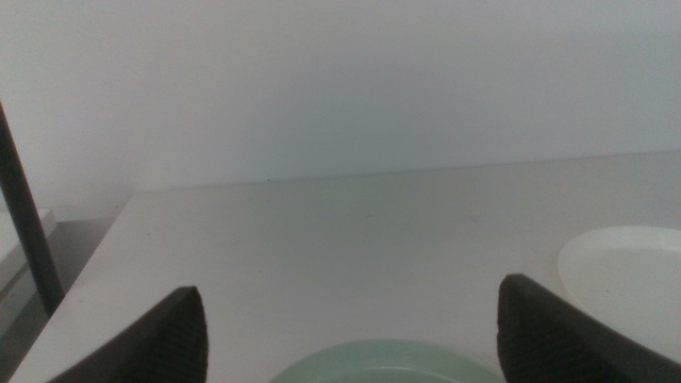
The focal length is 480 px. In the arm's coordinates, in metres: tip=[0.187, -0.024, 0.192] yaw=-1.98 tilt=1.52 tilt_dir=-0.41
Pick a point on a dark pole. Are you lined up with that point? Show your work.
Dark pole: pixel (34, 249)
Going straight down, the gripper lands: below the image
Error right in the image ≈ -0.253 m
Error up in the image ≈ 0.248 m
Image right, in the arm's axes = (cos(yaw), sin(yaw)) = (cos(-1.98), sin(-1.98)) = (-0.398, -0.917)
Image up, in the arm's axes = (-sin(yaw), cos(yaw)) = (0.917, -0.398)
Move = error right × image right + error up × image up = -0.253 × (-0.398, -0.917) + 0.248 × (0.917, -0.398) = (0.328, 0.133) m
New position = tip + move = (0.187, -0.024) + (0.328, 0.133) = (0.515, 0.109) m
Length of the move = √(0.328² + 0.133²) = 0.354 m
Lined up (within 0.02 m)? 0.354 ≥ 0.02, so no
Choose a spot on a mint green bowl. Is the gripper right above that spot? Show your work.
Mint green bowl: pixel (377, 361)
Going straight down, the gripper lands: below the image
Error right in the image ≈ 0.024 m
Error up in the image ≈ 0.173 m
Image right, in the arm's axes = (cos(yaw), sin(yaw)) = (cos(-1.98), sin(-1.98)) = (-0.398, -0.917)
Image up, in the arm's axes = (-sin(yaw), cos(yaw)) = (0.917, -0.398)
Move = error right × image right + error up × image up = 0.024 × (-0.398, -0.917) + 0.173 × (0.917, -0.398) = (0.149, -0.091) m
New position = tip + move = (0.187, -0.024) + (0.149, -0.091) = (0.336, -0.115) m
Length of the move = √(0.149² + (-0.091)²) = 0.175 m
Lined up (within 0.02 m)? 0.175 ≥ 0.02, so no
